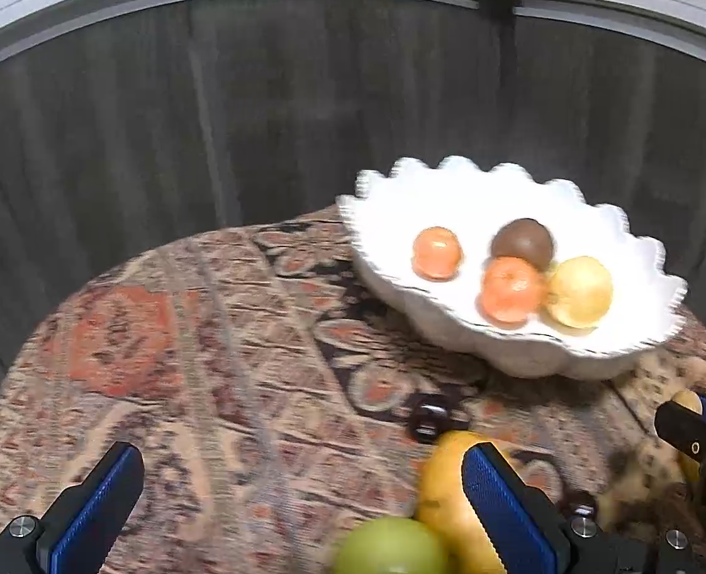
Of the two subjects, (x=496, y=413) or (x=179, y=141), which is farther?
(x=179, y=141)

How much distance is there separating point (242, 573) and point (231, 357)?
5.66 inches

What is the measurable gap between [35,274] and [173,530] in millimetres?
416

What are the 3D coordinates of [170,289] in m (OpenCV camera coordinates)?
(-0.155, -0.001, 0.307)

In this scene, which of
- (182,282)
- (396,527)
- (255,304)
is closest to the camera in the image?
(396,527)

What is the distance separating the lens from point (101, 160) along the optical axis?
1.169 ft

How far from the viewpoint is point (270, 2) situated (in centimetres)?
34.7

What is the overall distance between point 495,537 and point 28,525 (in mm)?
112

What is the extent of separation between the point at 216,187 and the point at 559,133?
0.466m

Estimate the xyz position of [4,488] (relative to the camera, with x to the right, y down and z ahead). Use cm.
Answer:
(-21.1, 11.8, 13.9)

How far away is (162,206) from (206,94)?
0.146 meters

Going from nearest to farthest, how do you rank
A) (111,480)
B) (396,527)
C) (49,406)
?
(111,480) → (396,527) → (49,406)

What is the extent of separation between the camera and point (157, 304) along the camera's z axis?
0.952 ft

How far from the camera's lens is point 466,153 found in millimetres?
587

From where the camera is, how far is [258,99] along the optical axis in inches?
16.11

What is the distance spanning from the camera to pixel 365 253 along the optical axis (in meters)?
0.229

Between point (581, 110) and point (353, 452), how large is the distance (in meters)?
0.497

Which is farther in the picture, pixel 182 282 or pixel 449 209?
pixel 449 209

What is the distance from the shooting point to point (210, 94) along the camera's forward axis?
0.380 metres

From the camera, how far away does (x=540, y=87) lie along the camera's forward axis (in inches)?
17.99

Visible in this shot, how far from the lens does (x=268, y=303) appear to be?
29.4cm

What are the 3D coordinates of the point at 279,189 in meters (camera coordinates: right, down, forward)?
(-0.092, -0.127, 0.484)

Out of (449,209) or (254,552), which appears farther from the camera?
(449,209)
